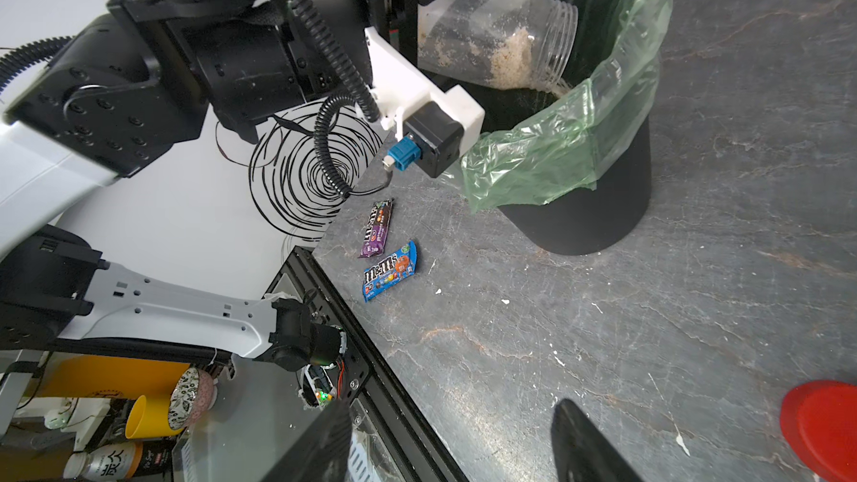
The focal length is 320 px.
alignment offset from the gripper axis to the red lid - 28 cm to the right, 14 cm down
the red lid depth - 24 cm
